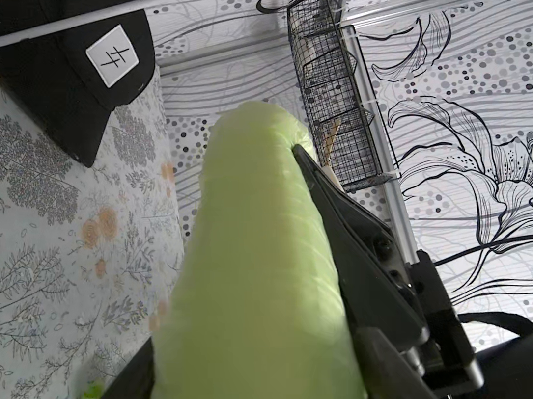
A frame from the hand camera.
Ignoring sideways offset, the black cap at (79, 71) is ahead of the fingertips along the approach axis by 28.3 cm.
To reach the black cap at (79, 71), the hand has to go left.
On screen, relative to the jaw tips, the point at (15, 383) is lower.
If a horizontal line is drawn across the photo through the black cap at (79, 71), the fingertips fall below it.
